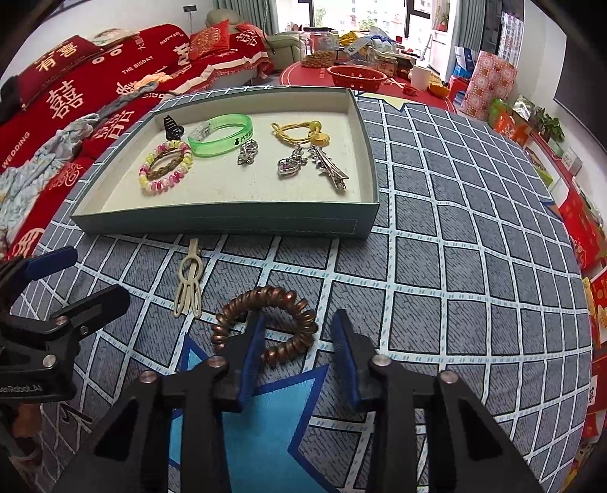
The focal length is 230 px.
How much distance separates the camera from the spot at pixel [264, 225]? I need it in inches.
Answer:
Approximately 5.9 in.
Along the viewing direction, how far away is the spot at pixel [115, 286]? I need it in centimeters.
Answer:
Close to 10.1 cm.
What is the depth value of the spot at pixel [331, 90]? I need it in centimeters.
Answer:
The spot at pixel [331, 90] sits about 23.2 cm away.
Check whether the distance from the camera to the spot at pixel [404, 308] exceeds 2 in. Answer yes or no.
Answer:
Yes.
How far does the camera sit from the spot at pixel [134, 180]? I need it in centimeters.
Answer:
Close to 21.5 cm.
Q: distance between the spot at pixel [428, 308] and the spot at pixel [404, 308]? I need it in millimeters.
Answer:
Around 17 mm.
